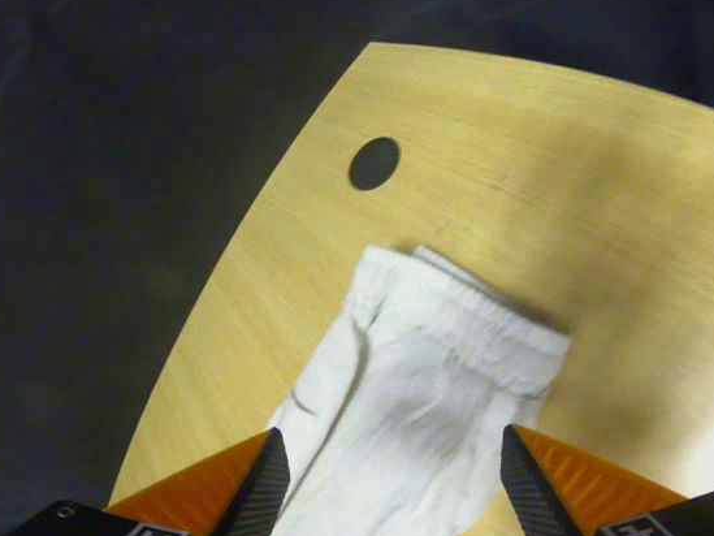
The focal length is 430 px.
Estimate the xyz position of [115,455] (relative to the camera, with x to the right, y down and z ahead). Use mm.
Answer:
(-391, 339, 521)

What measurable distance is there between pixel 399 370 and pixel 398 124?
0.821 ft

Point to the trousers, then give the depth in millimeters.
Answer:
(394,435), 249 millimeters

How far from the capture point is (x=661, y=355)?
6.89 inches

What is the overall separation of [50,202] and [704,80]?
0.863 m

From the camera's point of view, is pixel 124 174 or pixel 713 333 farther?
pixel 124 174

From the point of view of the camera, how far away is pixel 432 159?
325 millimetres

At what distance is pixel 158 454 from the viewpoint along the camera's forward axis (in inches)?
18.24

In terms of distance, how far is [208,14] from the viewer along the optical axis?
34.4 cm

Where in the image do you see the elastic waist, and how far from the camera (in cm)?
(471,324), 24.6 cm

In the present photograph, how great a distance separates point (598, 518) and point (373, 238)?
11.26 inches

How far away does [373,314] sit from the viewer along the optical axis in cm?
29.2

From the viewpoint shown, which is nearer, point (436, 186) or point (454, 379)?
point (454, 379)

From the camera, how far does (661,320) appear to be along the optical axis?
0.594 feet

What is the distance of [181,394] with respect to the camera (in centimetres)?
45.9

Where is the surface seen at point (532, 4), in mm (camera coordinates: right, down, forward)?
(221, -388, 402)

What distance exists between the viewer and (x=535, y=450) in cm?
11.4

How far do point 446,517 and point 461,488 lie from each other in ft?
0.082

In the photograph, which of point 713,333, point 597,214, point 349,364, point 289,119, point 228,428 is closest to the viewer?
point 713,333
